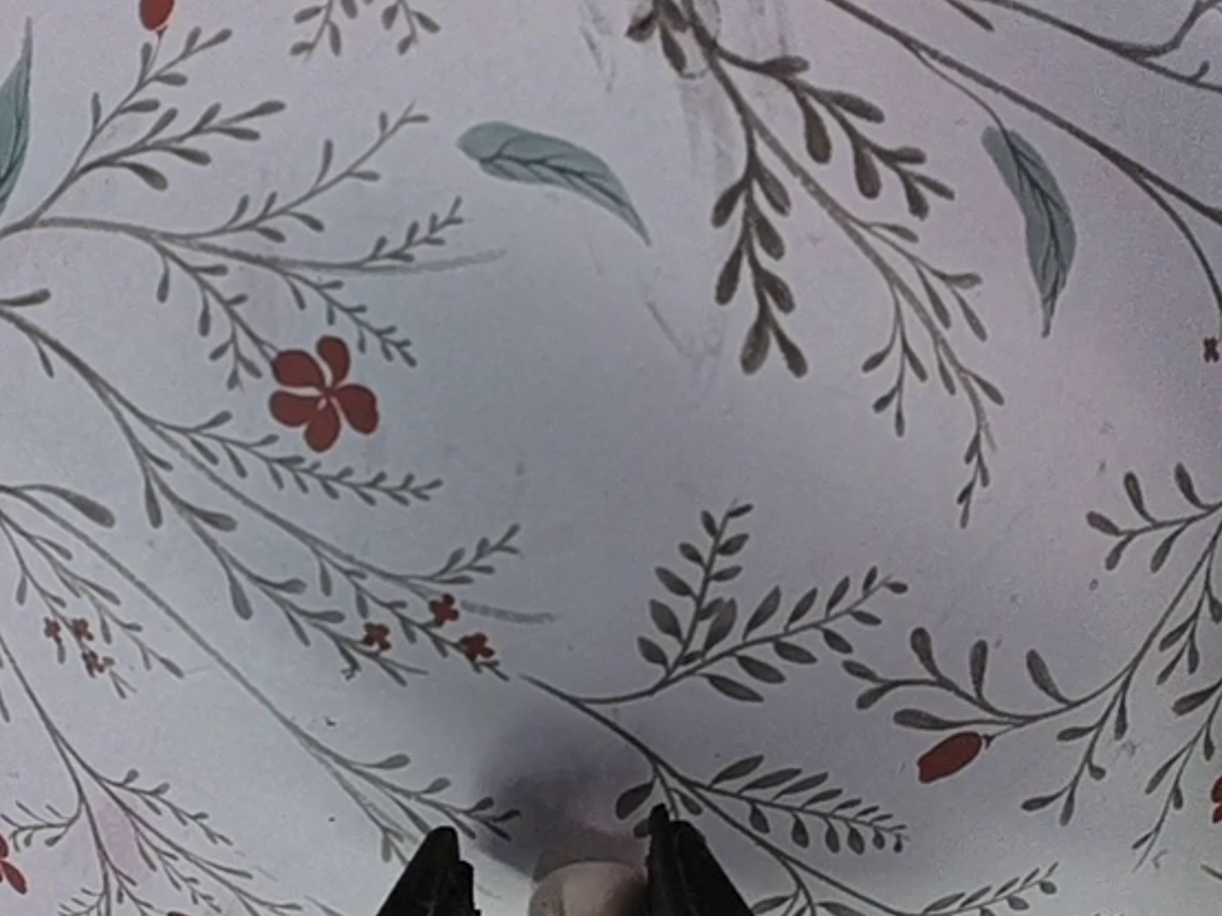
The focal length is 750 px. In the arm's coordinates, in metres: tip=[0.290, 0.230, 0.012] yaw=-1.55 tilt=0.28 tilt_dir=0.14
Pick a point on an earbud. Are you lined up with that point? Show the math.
Earbud: pixel (586, 910)
Going straight down, the gripper lands at: (559, 855)
Error right in the picture ≈ 0.004 m
Error up in the picture ≈ -0.002 m
Picture right, in the arm's axes = (cos(yaw), sin(yaw)) = (cos(-1.55), sin(-1.55)) = (0.021, -1.000)
Picture up, in the arm's axes = (-sin(yaw), cos(yaw)) = (1.000, 0.021)
Move = error right × picture right + error up × picture up = 0.004 × (0.021, -1.000) + (-0.002) × (1.000, 0.021) = (-0.002, -0.004) m
New position = tip + move = (0.290, 0.230) + (-0.002, -0.004) = (0.288, 0.226) m
Distance to move = √((-0.002)² + (-0.004)²) = 0.004 m
Lined up (within 0.02 m)? 0.004 < 0.02, so yes
